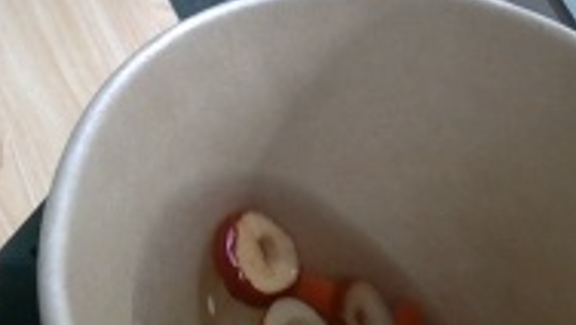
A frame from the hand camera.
From where the camera stands, is point (216, 164) or the tan paper cup at pixel (396, 231) closer? point (216, 164)
How far does the camera sit from point (553, 157) (centimeters)? 9.4
How far back from the lens is point (375, 237) (centimeters)? 12.9
